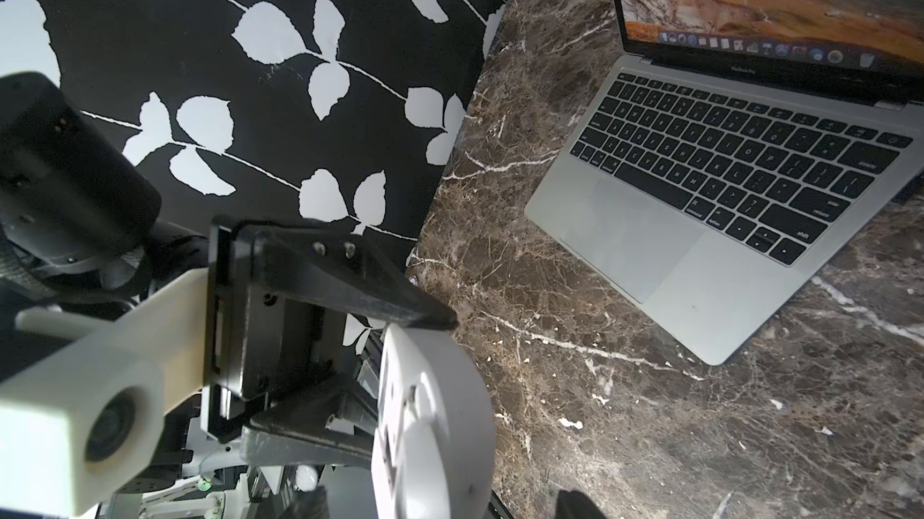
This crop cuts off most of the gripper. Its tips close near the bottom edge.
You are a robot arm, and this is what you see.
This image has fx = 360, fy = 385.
Tell me the gap between the fingertips and the laptop.
Options: 424 mm | 240 mm | 77 mm | 136 mm
424 mm
